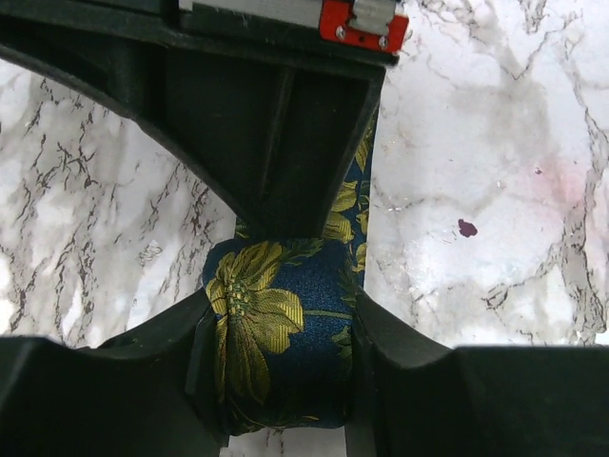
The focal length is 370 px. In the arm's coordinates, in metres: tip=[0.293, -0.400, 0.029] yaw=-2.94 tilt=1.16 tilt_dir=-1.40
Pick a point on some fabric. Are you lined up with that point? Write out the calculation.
Fabric: pixel (282, 294)
Where the gripper would land if lowered straight down: (291, 280)
Offset right in the picture ≈ -0.003 m
Offset up in the picture ≈ -0.012 m
Picture right, in the arm's axes = (cos(yaw), sin(yaw)) = (cos(-2.94), sin(-2.94)) = (-0.980, -0.200)
Picture up, in the arm's axes = (-sin(yaw), cos(yaw)) = (0.200, -0.980)
Move = offset right × picture right + offset up × picture up = -0.003 × (-0.980, -0.200) + (-0.012) × (0.200, -0.980) = (0.001, 0.012) m
Goal = tip + move = (0.293, -0.400) + (0.001, 0.012) = (0.294, -0.388) m
Length of the move = √(0.001² + 0.012²) = 0.012 m
Lined up (within 0.02 m)? 0.012 < 0.02, so yes
